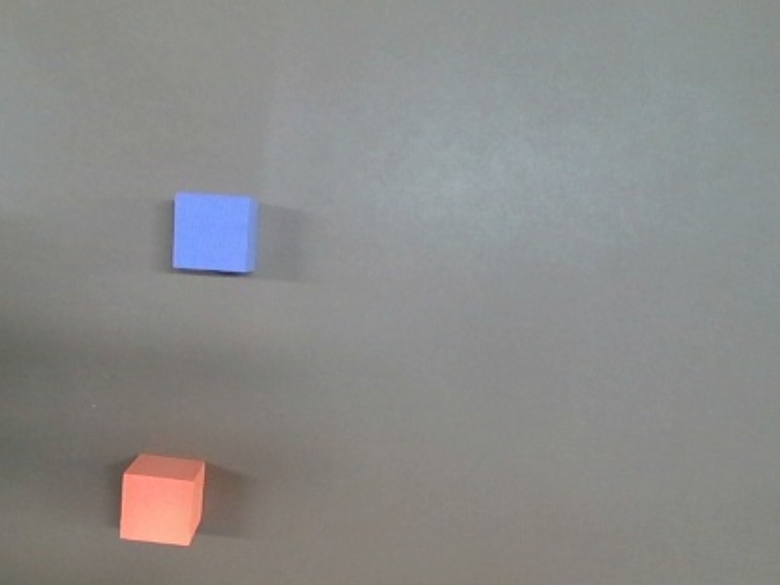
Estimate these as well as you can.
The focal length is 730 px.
1. Which side should I shove the orange block near (162, 486) from, right or left, so it slides out of the frame across the more distant side edge? Format: JSON
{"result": "left"}
2. With the camera held level facing south, which way from centre lies the blue block near (212, 224), west or east? Format: JSON
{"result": "east"}
